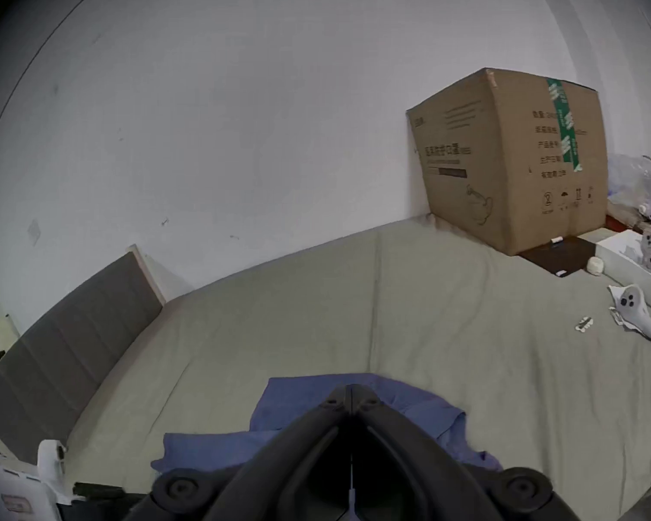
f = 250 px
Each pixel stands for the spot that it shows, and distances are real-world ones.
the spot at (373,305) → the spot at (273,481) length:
51.8 cm
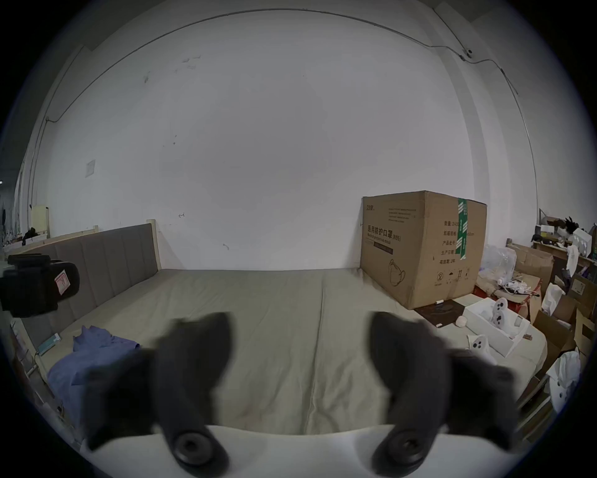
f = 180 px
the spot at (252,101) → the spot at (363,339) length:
146.7 cm
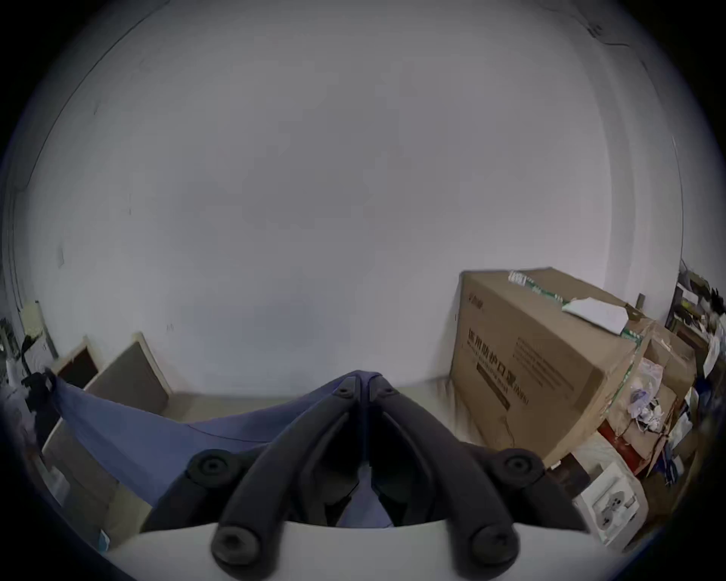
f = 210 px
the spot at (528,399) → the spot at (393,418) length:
58.1 cm
